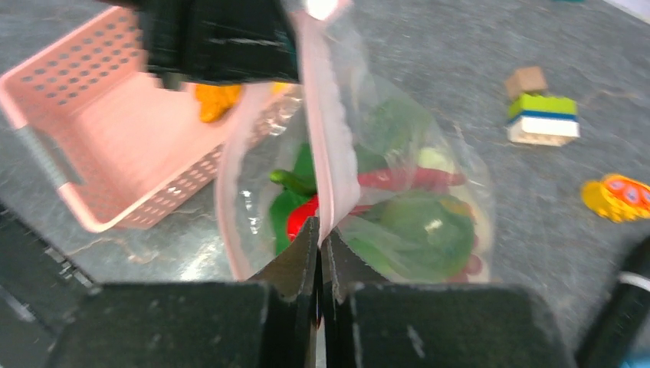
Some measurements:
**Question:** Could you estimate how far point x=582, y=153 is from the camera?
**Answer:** 41 centimetres

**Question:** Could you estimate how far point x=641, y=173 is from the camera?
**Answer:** 41 centimetres

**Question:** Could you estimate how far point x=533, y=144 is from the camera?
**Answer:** 42 centimetres

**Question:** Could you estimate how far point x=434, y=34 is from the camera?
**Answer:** 45 centimetres

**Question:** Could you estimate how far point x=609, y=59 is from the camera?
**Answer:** 45 centimetres

